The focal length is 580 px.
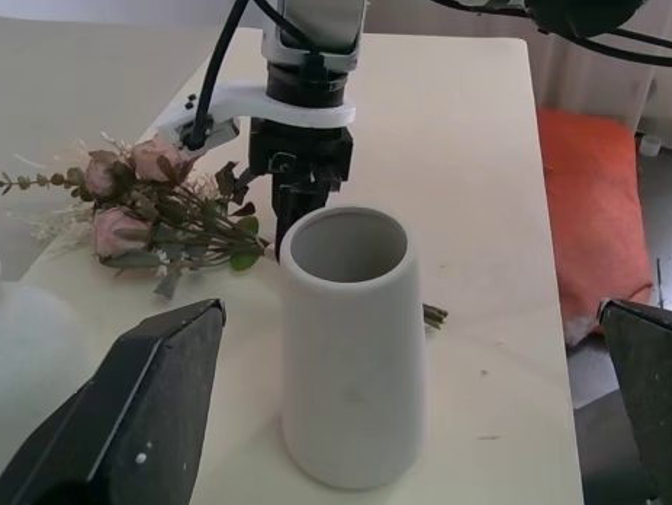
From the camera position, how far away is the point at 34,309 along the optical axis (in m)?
0.248

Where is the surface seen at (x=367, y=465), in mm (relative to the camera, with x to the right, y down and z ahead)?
(16, 106, 278)

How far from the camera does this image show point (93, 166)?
15.94 inches

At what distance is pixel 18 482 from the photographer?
0.191 ft

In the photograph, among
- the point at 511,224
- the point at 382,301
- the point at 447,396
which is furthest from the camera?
the point at 511,224

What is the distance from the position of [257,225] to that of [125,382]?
0.353 m

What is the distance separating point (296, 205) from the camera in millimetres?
394

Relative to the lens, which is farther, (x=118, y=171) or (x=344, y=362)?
(x=118, y=171)

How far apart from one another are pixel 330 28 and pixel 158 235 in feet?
0.615

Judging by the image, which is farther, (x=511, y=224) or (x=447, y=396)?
(x=511, y=224)

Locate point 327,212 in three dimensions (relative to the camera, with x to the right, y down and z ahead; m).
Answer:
(-0.004, -0.017, 0.256)

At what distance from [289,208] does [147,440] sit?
0.333 m

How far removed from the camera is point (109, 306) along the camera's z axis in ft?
1.305

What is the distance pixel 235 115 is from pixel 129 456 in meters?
0.329

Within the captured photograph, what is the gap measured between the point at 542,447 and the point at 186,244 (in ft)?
0.891

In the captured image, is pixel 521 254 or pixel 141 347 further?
pixel 521 254

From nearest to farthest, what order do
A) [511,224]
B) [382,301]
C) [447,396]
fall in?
[382,301] → [447,396] → [511,224]

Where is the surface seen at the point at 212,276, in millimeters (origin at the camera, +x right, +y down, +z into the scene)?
(-88, 18, 415)

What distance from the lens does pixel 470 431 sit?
0.313m

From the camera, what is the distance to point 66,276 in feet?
1.385

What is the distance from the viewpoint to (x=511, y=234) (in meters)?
0.440

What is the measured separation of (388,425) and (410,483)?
4.8 centimetres

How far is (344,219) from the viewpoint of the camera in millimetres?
258
